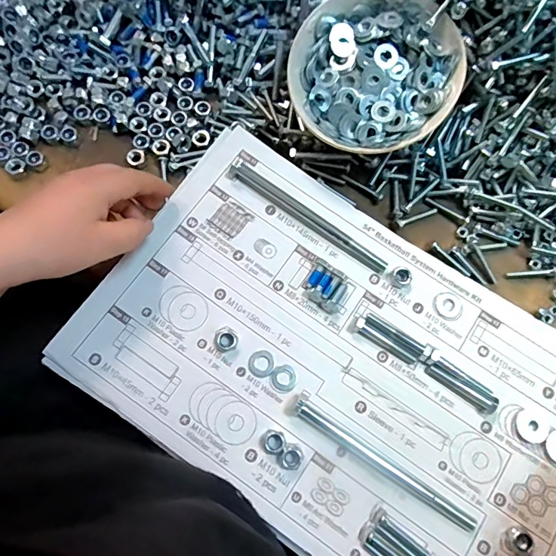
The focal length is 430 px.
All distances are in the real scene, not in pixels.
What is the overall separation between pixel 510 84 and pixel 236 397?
1.115 feet

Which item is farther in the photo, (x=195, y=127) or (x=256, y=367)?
(x=195, y=127)

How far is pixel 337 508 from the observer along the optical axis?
0.309 m

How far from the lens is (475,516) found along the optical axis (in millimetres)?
304

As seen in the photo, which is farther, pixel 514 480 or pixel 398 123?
pixel 398 123

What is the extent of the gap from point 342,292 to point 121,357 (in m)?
0.176

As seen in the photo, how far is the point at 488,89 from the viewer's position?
0.358 metres

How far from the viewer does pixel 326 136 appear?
0.351 meters

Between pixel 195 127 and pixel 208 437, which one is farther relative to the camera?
pixel 195 127

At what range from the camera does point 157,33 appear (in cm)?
41.6

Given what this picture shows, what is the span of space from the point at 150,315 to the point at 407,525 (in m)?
0.241

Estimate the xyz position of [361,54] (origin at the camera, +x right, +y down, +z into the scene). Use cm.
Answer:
(7.0, -18.6, 36.0)

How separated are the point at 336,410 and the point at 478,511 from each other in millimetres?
121

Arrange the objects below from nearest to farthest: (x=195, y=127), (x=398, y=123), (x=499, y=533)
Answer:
(x=499, y=533)
(x=398, y=123)
(x=195, y=127)

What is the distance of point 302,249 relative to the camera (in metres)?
0.357

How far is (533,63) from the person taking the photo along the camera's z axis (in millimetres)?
338

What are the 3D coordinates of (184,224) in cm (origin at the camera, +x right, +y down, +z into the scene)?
(-7.6, -4.3, 35.3)

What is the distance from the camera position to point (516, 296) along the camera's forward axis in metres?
0.371

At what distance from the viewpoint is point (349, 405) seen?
1.073 ft

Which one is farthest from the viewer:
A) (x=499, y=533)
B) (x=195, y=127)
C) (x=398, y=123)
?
(x=195, y=127)

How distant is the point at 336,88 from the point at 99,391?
0.303 m

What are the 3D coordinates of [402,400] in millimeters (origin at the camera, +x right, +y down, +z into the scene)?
(95, 93, 329)

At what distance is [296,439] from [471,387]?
138 mm
